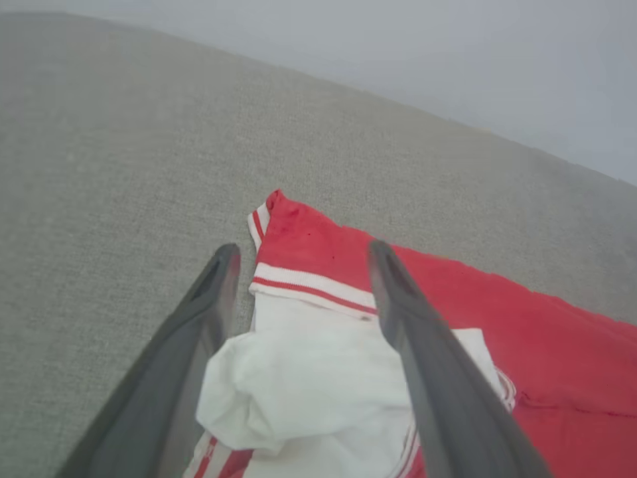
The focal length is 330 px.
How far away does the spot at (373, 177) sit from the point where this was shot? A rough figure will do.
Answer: Roughly 31 cm.
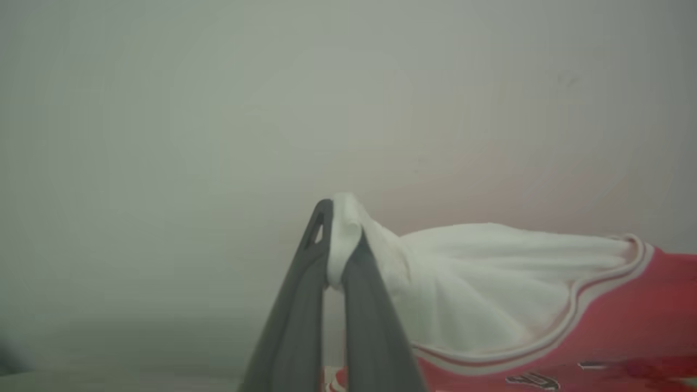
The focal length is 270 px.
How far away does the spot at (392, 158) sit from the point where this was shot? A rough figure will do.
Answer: Roughly 27 cm.
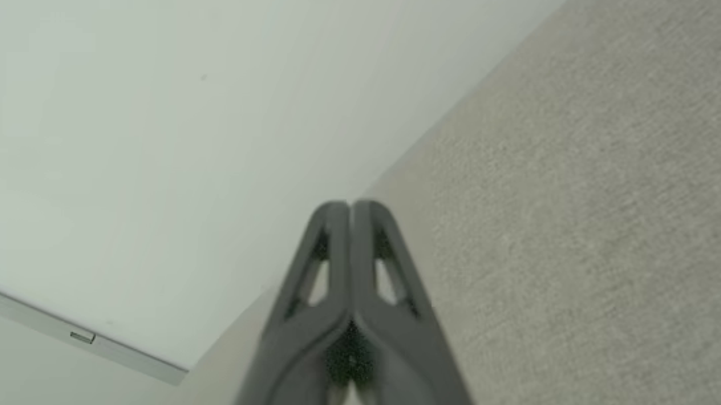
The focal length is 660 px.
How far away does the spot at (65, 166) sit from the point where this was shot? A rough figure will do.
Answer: Roughly 81 cm.
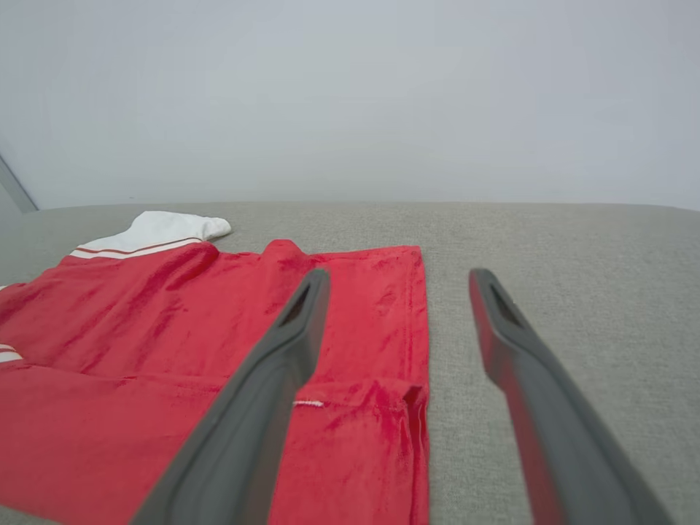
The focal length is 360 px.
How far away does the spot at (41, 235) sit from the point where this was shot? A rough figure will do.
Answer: Roughly 53 cm.
